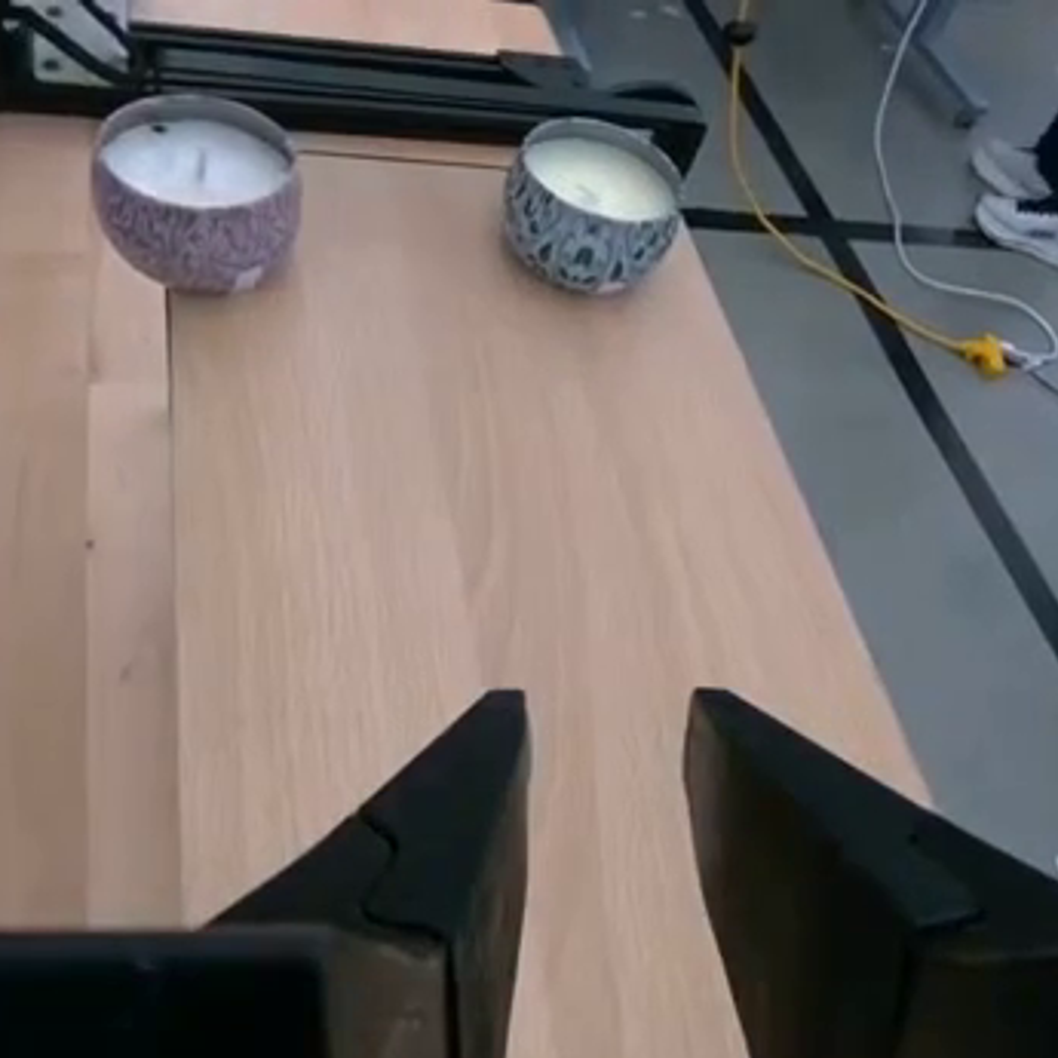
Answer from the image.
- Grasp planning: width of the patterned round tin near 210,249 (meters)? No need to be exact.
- Best guess: 0.06 m.
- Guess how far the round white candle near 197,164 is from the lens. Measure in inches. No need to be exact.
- The camera is 12 in from the round white candle near 197,164.
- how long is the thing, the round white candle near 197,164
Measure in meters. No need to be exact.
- My estimate is 0.05 m.
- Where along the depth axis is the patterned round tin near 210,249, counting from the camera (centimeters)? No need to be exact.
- 30 cm, roughly.
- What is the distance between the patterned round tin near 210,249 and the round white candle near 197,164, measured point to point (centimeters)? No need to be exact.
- Just about 3 cm.
